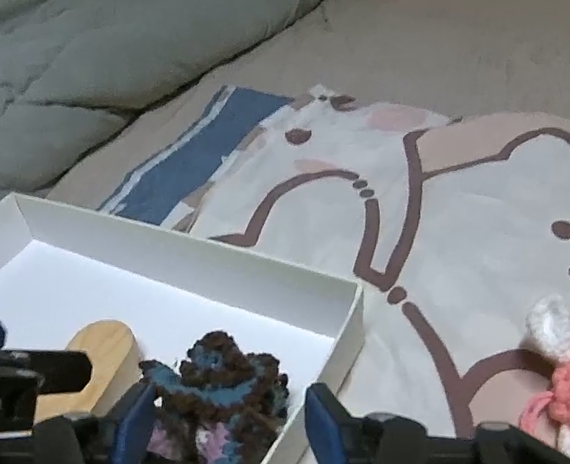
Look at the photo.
In camera coordinates, pixel x=106, y=31 has a depth of 58.8 cm.
The nearer to the camera, of pixel x=151, y=198 and pixel x=339, y=437, is pixel x=339, y=437.
From the viewpoint of this photo, pixel x=536, y=247 is 33.4 cm away.
Between pixel x=552, y=48 and pixel x=520, y=380, the one that lies farther from the camera is pixel x=552, y=48.
Pixel x=526, y=265 appears at a camera distance of 32.4 cm.
From pixel x=552, y=48 to pixel x=520, y=380 it is 55.8 cm.
Taking depth into account, pixel x=536, y=247 and pixel x=151, y=198 are 32.3 cm apart.
Going straight from pixel x=339, y=437 to pixel x=526, y=265 covers 27.1 cm.
